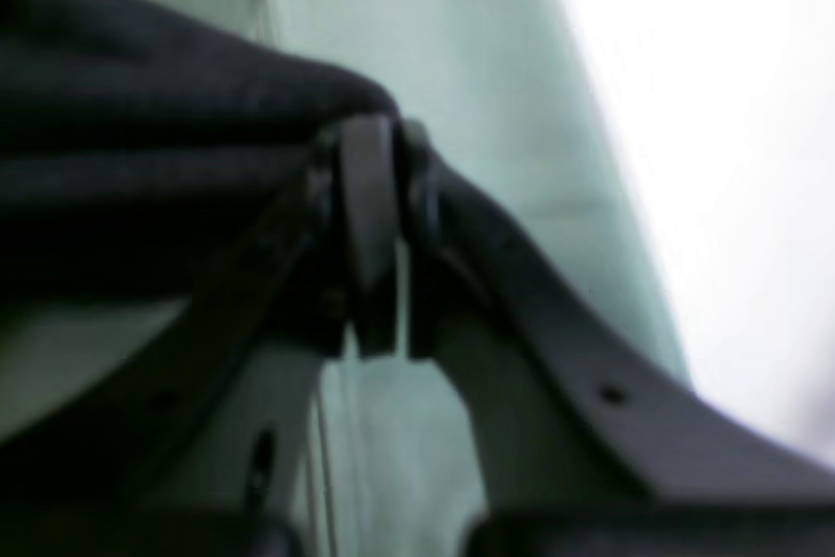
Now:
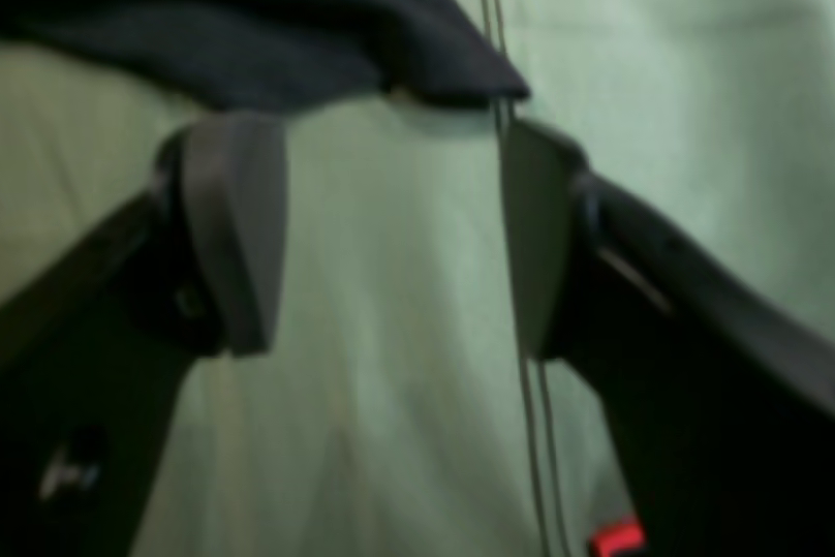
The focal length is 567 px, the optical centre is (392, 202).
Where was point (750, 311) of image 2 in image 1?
on the gripper
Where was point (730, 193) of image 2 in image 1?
hidden
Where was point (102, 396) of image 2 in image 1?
on the gripper
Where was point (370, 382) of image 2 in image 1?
out of view
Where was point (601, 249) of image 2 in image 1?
on the gripper
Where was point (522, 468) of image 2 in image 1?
out of view
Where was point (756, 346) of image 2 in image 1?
on the gripper
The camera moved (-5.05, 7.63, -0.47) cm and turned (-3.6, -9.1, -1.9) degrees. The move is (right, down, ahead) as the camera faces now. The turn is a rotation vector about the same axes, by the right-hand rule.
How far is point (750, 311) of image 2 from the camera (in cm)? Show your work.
In image 1: it moves with the camera, so can't triangulate
Depth ≈ 6.4 cm
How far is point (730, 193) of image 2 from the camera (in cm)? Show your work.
In image 1: hidden, so can't triangulate
Depth ≈ 24.3 cm
